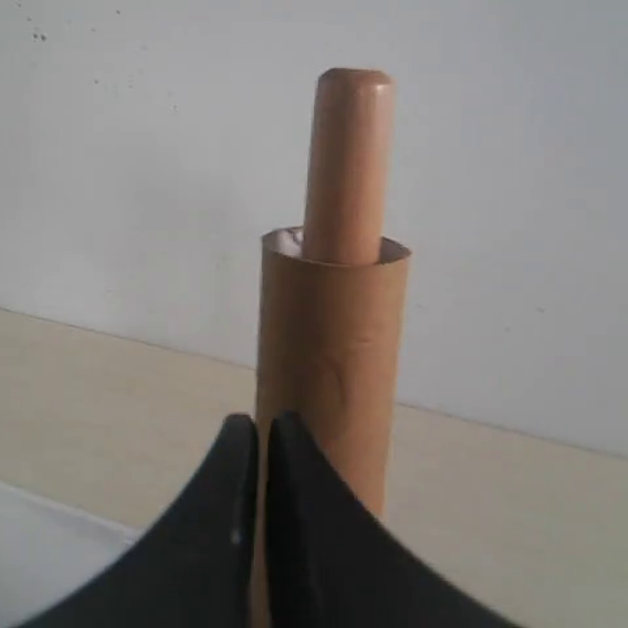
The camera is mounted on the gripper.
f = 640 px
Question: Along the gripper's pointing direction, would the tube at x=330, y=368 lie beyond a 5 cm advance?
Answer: Yep.

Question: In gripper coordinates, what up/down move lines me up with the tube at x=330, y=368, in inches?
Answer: Down by 0.8 in.

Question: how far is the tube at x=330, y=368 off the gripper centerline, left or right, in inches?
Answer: Right by 0.8 in.

